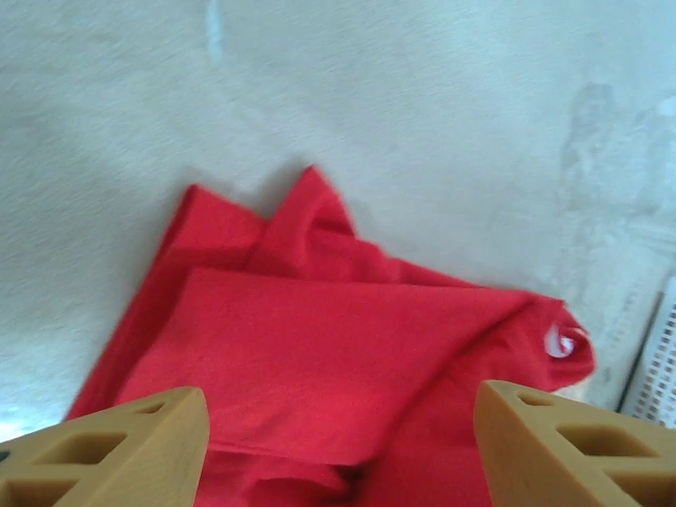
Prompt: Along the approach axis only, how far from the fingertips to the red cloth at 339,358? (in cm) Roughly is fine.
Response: 5cm.

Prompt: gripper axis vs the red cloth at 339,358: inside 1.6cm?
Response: No.

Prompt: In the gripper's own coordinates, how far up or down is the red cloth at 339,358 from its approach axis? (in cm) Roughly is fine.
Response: 3cm down.

